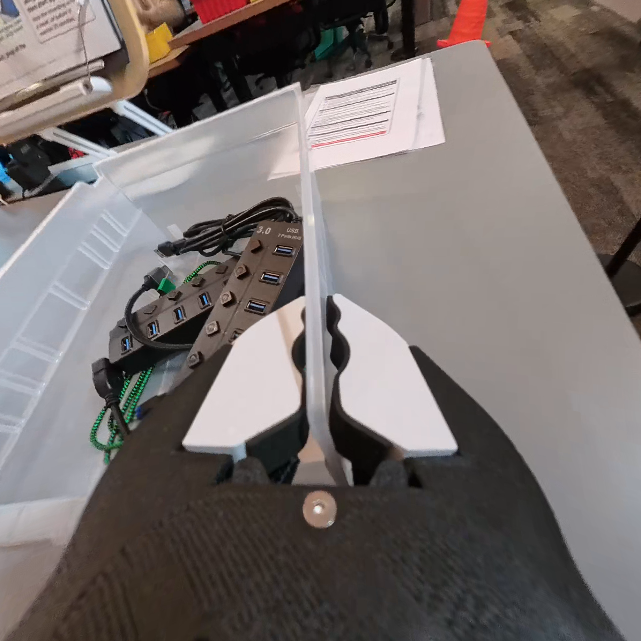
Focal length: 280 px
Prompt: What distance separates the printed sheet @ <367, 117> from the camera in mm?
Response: around 385 mm

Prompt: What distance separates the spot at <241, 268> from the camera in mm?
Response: around 189 mm

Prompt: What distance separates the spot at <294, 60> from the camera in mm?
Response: around 1858 mm

